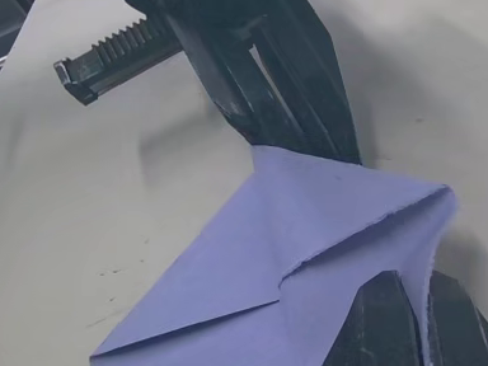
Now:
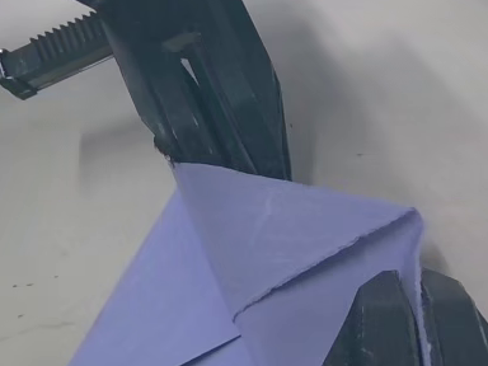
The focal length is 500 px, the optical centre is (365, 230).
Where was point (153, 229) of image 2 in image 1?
[227, 210]
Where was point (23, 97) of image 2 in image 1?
[86, 102]
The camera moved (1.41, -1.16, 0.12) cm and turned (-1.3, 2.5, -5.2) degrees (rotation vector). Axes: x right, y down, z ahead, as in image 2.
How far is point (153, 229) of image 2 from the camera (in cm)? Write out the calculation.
Same point in image 1: (227, 210)
Lens distortion: small
With the camera's turn undone = (227, 210) rotated by (1.3, -2.5, 5.2) degrees = (206, 185)
Disparity in x = 206 − 153 = 53 px
Pixels from centre = 206 − 365 = -159 px
Depth = (focal length × move right − pixels from centre × move ahead) ÷ disparity = (500 × 1.41 − (-159) × 0.12) ÷ 53 = (705 − (-19.08)) ÷ 53 = 724.08 ÷ 53 = 13.7 cm
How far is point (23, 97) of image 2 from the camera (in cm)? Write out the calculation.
Same point in image 1: (86, 102)
Lens distortion: too large to triangulate
Depth ≈ 15.5 cm
